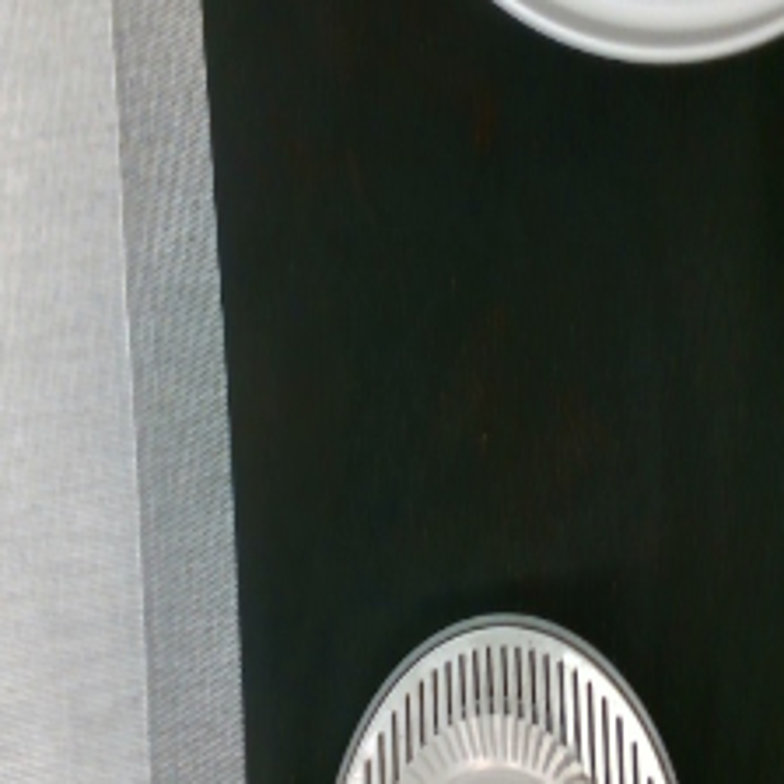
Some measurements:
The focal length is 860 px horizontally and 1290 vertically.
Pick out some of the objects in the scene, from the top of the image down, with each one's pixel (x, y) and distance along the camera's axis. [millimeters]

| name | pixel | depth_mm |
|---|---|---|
| light gray cloth | [117, 526] | 384 |
| silver slotted metal strainer | [491, 698] | 353 |

